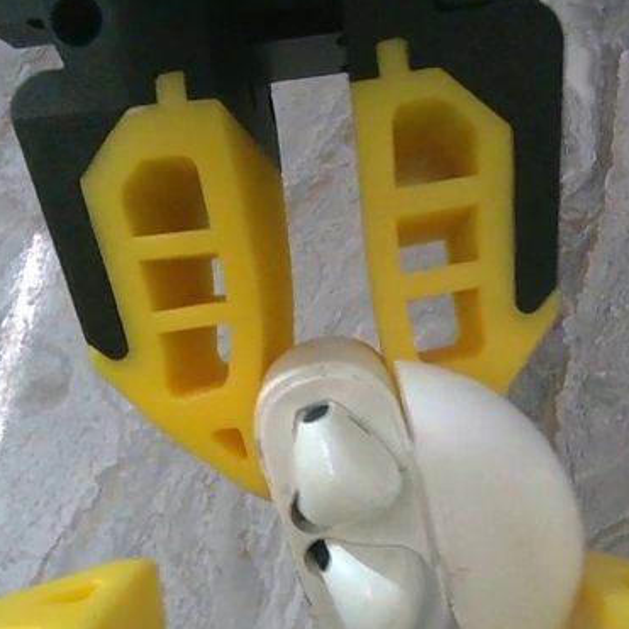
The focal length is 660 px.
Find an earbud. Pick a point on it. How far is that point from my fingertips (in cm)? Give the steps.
Where the fingertips would meet: at (355, 585), depth ~ 9.3 cm
Earbud: at (348, 478), depth ~ 8.2 cm
Ahead = object depth - fingertip depth = 8.2 - 9.3 = -1.1 cm
Right of the fingertips ~ -0.1 cm
Down from the fingertips ~ -1.8 cm
Distance = sqrt(ahead**2 + right**2 + down**2) = sqrt((-1.1)**2 + (-0.1)**2 + (-1.8)**2) = 2.1 cm
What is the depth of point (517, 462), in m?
0.076
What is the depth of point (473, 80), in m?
0.078
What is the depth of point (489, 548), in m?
0.076
